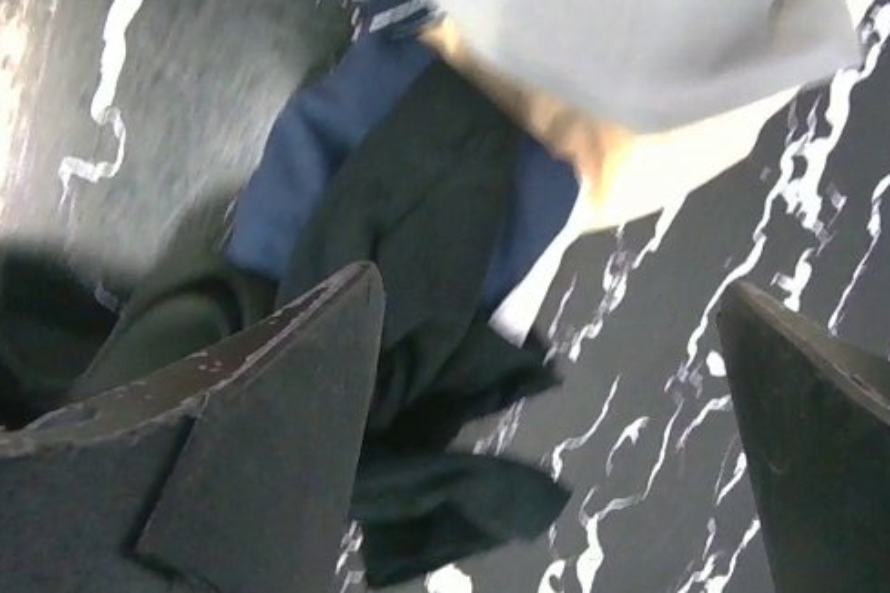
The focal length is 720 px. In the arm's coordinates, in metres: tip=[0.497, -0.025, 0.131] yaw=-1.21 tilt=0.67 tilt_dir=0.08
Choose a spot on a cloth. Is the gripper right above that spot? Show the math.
Cloth: pixel (335, 111)
Where the gripper would land: (498, 218)
Offset right in the picture: about -0.045 m
Offset up in the picture: about 0.030 m
Picture right, in the arm's axes = (cos(yaw), sin(yaw)) = (cos(-1.21), sin(-1.21)) = (0.353, -0.936)
Picture up, in the arm's axes = (-sin(yaw), cos(yaw)) = (0.936, 0.353)
Move = offset right * picture right + offset up * picture up = -0.045 * (0.353, -0.936) + 0.030 * (0.936, 0.353) = (0.012, 0.053) m
Target = tip + move = (0.497, -0.025) + (0.012, 0.053) = (0.509, 0.028) m
Length of the move = sqrt(0.012^2 + 0.053^2) = 0.054 m
Lined up (within 0.02 m)? 0.054 >= 0.02, so no
